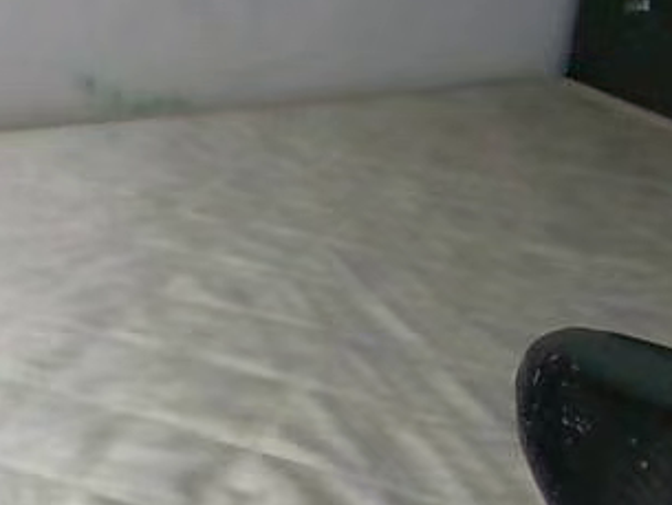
1. Estimate the true distance between the point at (x=384, y=453) and the point at (x=137, y=334).
(1) 25.8 cm
(2) 12.2 cm
1
2. Estimate the true distance between the point at (x=177, y=230) and the point at (x=560, y=305).
(1) 41.2 cm
(2) 63.8 cm
(3) 98.8 cm
(4) 153.1 cm
1
3. Estimate the true distance between the point at (x=212, y=362) and the point at (x=607, y=265).
(1) 90.0 cm
(2) 46.6 cm
2
4. What is the depth value of the point at (x=560, y=305)?
(1) 64.7 cm
(2) 92.1 cm
2
